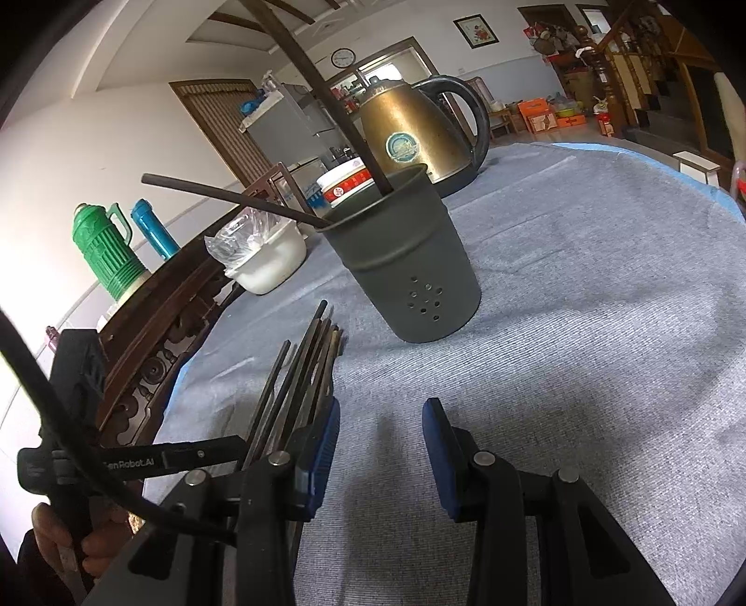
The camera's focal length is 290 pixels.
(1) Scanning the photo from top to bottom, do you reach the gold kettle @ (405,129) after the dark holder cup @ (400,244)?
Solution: no
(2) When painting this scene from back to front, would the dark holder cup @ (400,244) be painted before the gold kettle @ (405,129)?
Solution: no
